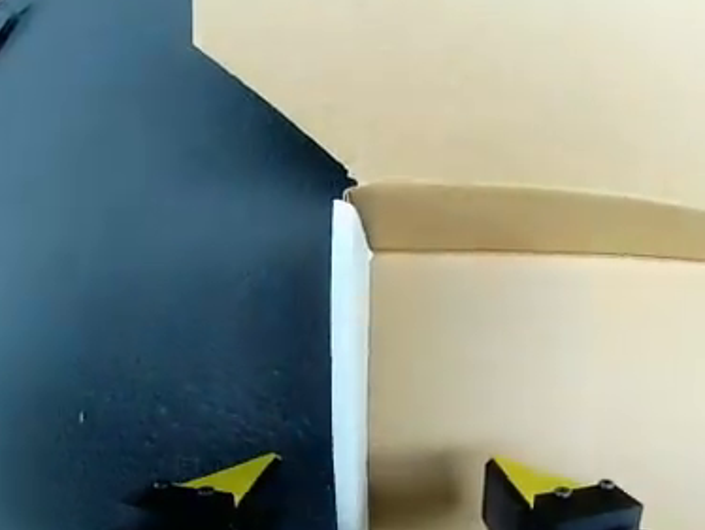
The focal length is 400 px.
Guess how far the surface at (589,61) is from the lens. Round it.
7 centimeters.

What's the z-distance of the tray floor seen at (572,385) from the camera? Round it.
11 centimeters.

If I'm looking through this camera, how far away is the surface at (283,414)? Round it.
12 centimeters.

